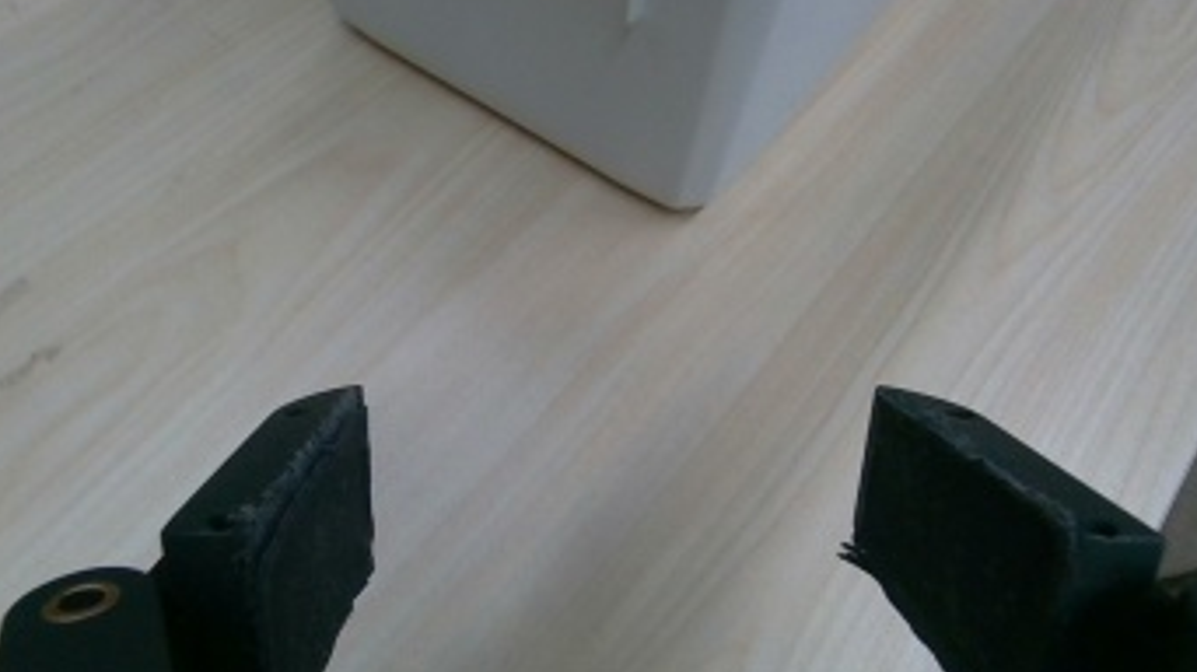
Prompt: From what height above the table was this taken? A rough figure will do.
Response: Roughly 0.19 metres.

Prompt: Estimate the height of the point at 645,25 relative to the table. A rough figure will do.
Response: Roughly 0.06 metres.

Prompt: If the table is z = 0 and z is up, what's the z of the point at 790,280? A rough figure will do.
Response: Roughly 0.00 metres.

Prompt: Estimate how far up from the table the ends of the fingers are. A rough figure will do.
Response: Roughly 0.09 metres.

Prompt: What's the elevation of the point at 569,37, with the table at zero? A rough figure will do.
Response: Roughly 0.05 metres.

